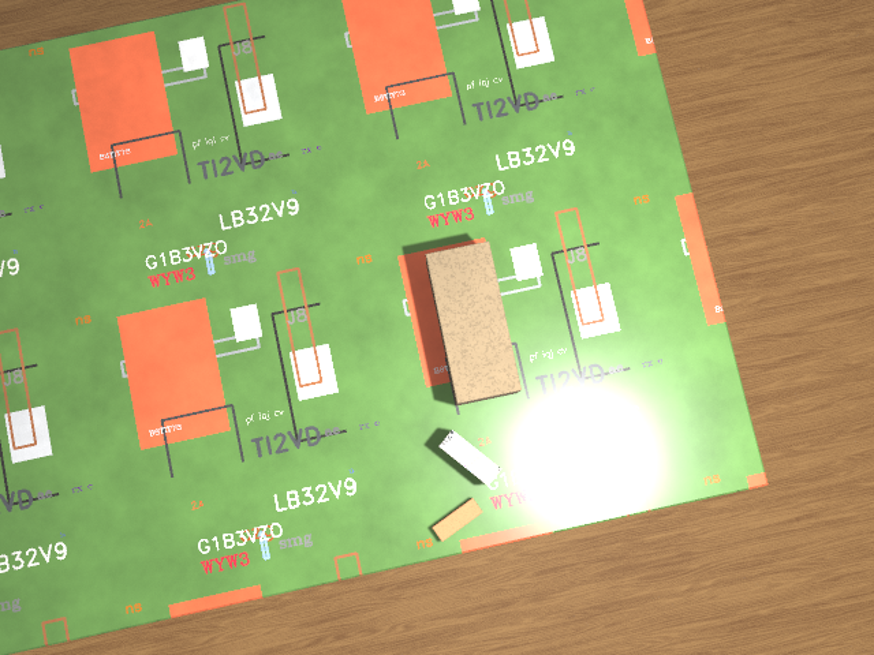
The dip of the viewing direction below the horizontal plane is 83 degrees.
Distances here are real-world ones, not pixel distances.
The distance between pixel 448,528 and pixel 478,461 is 8 cm.
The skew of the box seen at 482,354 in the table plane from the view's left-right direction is 78 degrees.
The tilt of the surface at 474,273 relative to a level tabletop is 0 degrees.
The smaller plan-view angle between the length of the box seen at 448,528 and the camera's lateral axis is 36 degrees.
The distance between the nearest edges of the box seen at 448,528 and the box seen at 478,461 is 2 cm.
